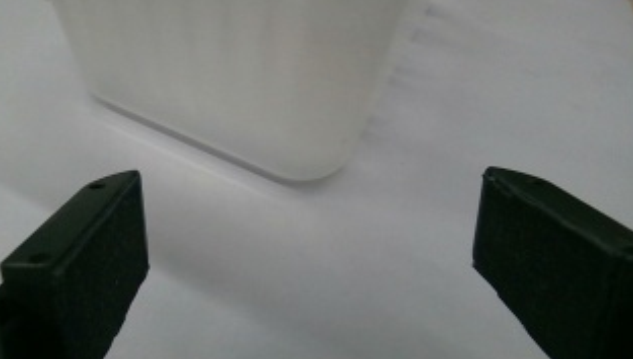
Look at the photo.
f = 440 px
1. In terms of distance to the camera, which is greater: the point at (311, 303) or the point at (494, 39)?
the point at (494, 39)
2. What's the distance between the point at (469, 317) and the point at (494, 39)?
20.3 cm
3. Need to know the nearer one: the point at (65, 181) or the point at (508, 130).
the point at (65, 181)
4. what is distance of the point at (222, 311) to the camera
14.8 cm
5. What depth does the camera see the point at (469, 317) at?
16.5 cm
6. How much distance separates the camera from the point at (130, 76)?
16.8 cm
